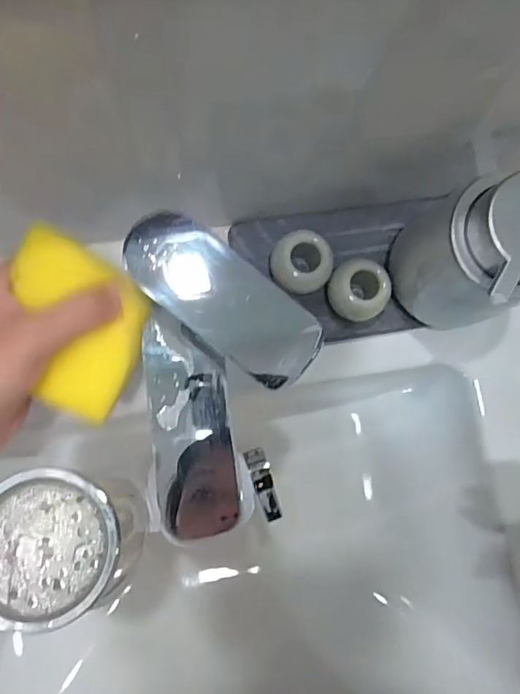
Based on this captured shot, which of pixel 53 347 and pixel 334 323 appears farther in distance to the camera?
pixel 334 323

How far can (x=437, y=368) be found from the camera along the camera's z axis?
440 millimetres

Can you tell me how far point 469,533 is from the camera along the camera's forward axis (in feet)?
1.381

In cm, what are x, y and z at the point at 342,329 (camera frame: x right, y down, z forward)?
(6.3, -1.3, 40.0)

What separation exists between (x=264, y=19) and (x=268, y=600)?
457mm

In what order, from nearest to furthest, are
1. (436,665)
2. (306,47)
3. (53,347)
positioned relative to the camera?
(53,347) → (306,47) → (436,665)

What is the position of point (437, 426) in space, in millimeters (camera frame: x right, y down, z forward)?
(149, 67, 442)

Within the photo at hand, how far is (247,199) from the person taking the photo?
399 millimetres

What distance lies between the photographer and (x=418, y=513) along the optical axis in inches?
17.46

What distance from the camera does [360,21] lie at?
1.184 ft

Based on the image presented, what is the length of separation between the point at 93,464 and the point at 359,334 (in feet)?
0.851

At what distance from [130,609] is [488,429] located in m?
0.332

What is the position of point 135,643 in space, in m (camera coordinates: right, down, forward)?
(-0.103, 0.245, 0.435)

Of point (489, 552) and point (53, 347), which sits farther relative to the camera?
point (489, 552)

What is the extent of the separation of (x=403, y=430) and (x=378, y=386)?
44mm

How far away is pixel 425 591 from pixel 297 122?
0.381 m

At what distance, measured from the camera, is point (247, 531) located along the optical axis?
488 millimetres

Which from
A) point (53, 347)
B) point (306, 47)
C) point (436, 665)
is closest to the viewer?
point (53, 347)

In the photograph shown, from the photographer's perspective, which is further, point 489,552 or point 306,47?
point 489,552

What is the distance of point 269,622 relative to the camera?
1.481 feet

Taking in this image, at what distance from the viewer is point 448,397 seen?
438 mm

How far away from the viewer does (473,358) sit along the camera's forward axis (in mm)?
425

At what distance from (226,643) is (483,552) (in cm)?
22.5
